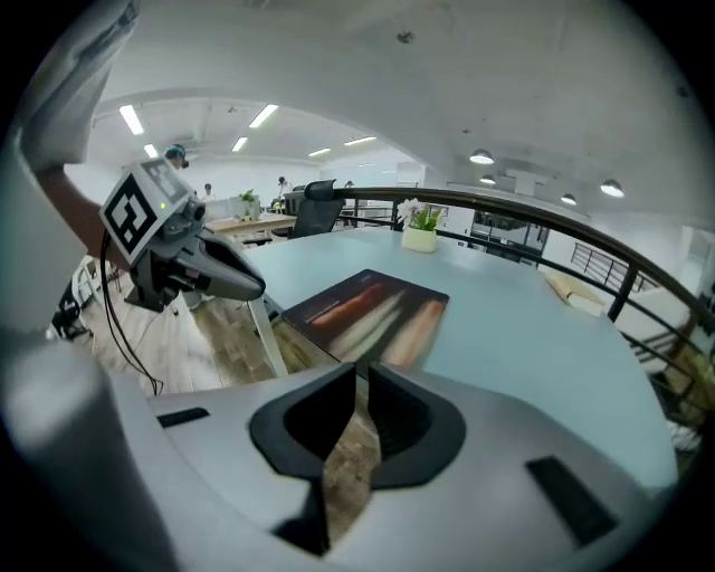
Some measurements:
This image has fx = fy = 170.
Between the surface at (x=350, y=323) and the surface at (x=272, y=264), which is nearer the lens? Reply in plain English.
The surface at (x=350, y=323) is closer to the camera.
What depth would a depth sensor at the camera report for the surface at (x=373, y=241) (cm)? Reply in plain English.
Close to 65.1 cm.
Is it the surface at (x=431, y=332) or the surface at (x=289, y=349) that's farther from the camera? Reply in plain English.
The surface at (x=289, y=349) is more distant.
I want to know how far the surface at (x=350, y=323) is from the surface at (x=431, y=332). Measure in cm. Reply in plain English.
It's about 11.4 cm.
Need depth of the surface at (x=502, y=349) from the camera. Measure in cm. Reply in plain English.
Somewhere near 18.8 cm.
